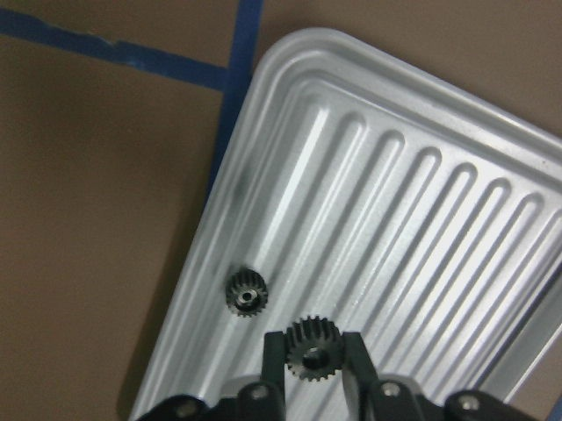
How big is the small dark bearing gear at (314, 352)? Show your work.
Real size ≈ 2.1 cm
Edge pixels: (314, 317), (314, 379)
Apparent size = 379 − 317 = 62 px
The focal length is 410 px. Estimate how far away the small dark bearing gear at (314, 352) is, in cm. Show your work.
Distance = focal length × real size ÷ apparent size = 410 × 2.1 ÷ 62 = 13.9 cm
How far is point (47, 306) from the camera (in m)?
0.215
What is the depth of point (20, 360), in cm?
22.6
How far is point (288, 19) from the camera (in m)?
0.172
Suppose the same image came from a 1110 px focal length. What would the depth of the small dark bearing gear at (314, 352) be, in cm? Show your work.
Distance = focal length × real size ÷ apparent size = 1110 × 2.1 ÷ 62 = 37.6 cm
